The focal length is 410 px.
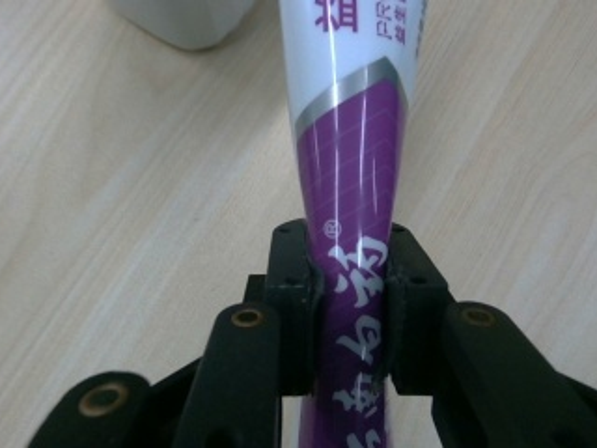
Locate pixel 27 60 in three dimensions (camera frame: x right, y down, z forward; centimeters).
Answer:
(-11.9, -7.2, 17.9)

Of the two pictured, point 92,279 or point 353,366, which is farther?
point 92,279

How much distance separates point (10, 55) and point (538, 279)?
248 mm

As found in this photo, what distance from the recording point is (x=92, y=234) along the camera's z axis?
17.1 centimetres

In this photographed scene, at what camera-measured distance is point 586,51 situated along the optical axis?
0.178 m

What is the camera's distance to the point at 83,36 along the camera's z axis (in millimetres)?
180

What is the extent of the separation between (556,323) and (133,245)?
0.179 meters

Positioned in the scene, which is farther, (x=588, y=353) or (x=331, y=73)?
(x=588, y=353)

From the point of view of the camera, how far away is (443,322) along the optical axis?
0.233 ft

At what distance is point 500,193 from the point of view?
171 mm

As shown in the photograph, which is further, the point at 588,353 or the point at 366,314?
the point at 588,353

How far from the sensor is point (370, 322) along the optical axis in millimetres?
83

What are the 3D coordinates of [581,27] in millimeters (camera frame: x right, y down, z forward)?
(128, -89, 179)

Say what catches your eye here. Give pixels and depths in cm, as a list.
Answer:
- toothpaste tube (349,168): 7.7 cm

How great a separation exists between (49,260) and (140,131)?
66 mm

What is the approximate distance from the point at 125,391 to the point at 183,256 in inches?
4.52

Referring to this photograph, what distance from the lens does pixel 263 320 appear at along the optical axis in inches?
2.69

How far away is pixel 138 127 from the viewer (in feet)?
0.574
